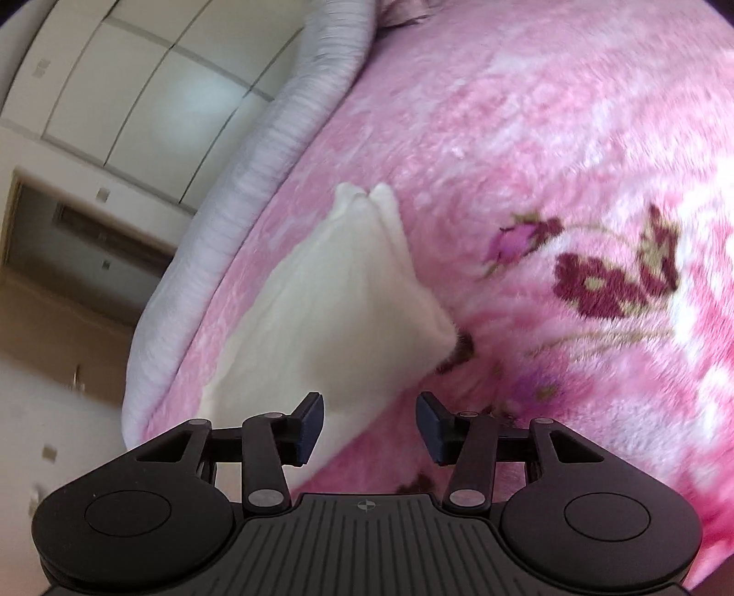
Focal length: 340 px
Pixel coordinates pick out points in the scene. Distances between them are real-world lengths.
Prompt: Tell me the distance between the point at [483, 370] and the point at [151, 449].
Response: approx 16 centimetres

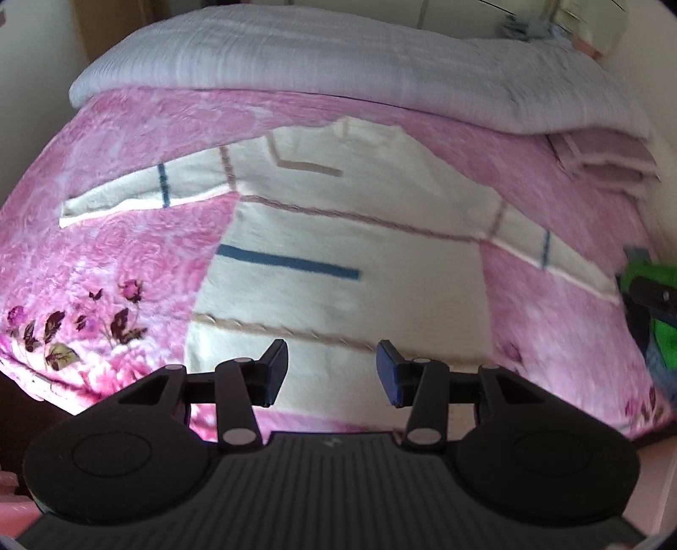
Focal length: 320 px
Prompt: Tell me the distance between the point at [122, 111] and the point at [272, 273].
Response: approx 70 centimetres

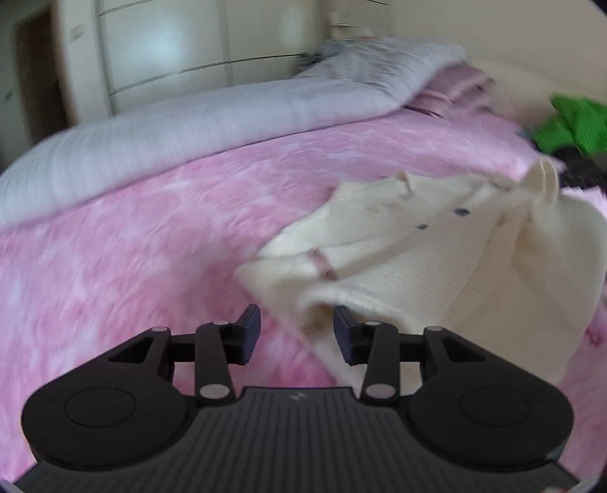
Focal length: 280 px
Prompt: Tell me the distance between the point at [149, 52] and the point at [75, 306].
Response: approx 196 centimetres

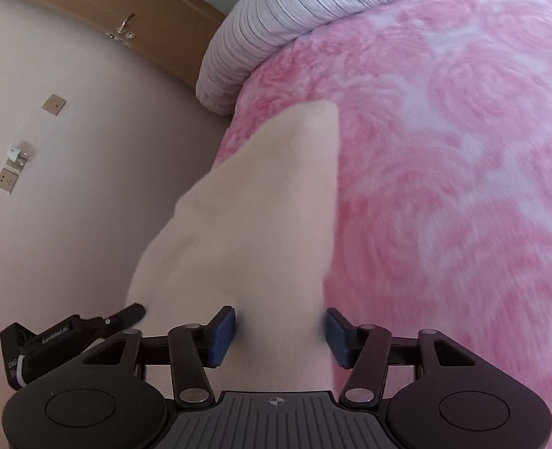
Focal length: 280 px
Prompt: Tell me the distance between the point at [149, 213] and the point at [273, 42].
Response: approx 108 centimetres

